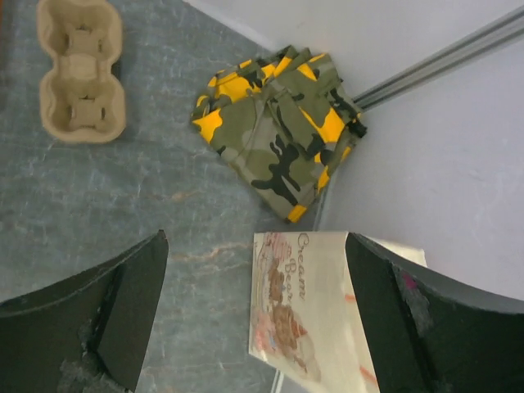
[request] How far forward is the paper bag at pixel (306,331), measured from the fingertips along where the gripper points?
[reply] 4.7 cm
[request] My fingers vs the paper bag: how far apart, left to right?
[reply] 5.9 cm to the right
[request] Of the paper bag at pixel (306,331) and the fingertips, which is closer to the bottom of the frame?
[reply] the paper bag at pixel (306,331)
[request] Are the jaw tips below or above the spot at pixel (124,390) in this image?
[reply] above
